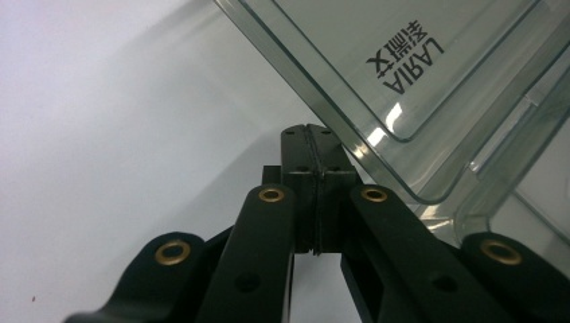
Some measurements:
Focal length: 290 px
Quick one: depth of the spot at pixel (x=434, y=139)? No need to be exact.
Approx. 12 centimeters.
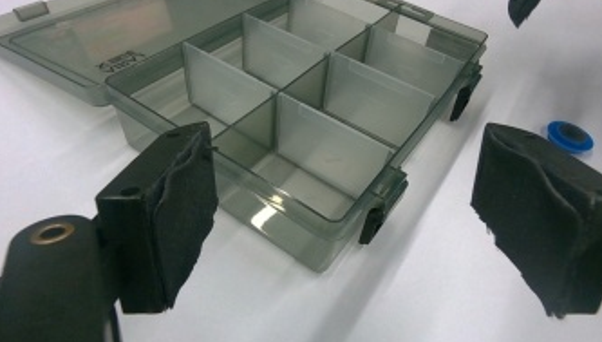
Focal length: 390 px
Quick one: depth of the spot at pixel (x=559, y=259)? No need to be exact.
Approx. 7 centimeters.
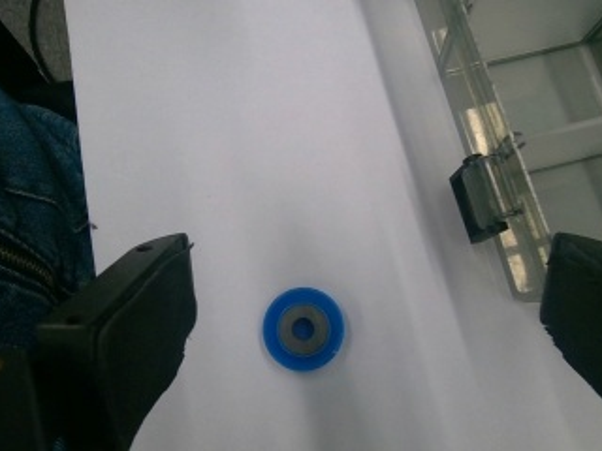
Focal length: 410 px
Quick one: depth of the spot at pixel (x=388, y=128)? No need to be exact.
Approx. 16 centimeters.
